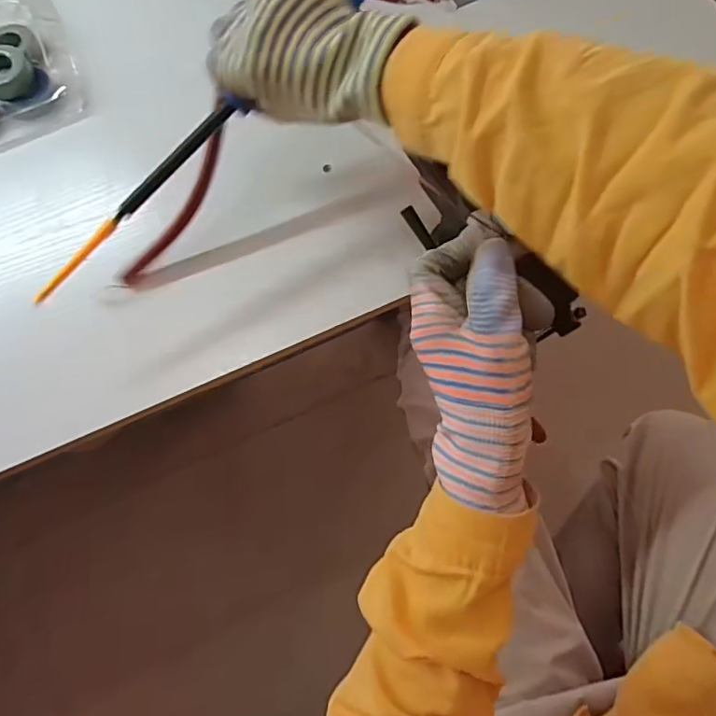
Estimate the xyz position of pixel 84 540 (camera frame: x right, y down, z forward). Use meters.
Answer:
(-0.533, 0.341, 1.062)

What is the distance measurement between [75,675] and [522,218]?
1241mm

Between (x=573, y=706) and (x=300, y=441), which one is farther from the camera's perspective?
(x=300, y=441)

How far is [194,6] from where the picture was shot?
0.508 m

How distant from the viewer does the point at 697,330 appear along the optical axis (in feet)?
0.736

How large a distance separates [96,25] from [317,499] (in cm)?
104.7

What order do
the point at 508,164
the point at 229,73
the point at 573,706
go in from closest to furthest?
the point at 508,164 < the point at 229,73 < the point at 573,706

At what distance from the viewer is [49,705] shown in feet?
3.570

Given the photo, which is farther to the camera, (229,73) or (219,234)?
(219,234)

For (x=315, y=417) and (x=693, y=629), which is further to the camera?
(x=315, y=417)

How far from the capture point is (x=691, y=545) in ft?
1.895

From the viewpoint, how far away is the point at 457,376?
0.279 metres

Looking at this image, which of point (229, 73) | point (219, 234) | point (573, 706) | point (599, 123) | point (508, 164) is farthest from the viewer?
point (573, 706)

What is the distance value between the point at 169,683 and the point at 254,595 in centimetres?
22.9

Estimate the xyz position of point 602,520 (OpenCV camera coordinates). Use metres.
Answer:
(0.277, 0.177, 0.660)

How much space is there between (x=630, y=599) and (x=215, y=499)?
856 mm

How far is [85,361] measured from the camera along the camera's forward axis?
563mm

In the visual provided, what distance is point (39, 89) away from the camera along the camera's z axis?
0.420m

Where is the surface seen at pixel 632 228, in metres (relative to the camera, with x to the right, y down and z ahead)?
(0.120, -0.059, 0.233)

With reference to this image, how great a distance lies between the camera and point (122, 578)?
1.131m

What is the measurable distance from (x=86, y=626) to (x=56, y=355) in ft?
2.595

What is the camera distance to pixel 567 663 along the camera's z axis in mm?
524

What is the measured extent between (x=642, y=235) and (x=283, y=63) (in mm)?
217
